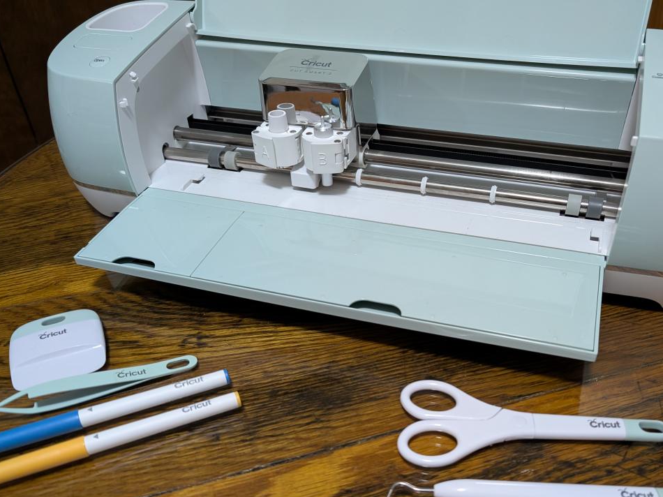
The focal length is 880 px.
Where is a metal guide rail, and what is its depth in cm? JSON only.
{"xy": [429, 174], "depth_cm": 59.9}
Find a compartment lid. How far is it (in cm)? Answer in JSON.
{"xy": [362, 268], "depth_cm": 55.5}
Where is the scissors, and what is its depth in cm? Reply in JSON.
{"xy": [507, 425], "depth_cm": 49.2}
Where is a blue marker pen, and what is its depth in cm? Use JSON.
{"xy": [99, 412], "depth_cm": 50.7}
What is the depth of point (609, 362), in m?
0.539
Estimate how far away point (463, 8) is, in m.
0.593
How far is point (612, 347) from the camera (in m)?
0.549
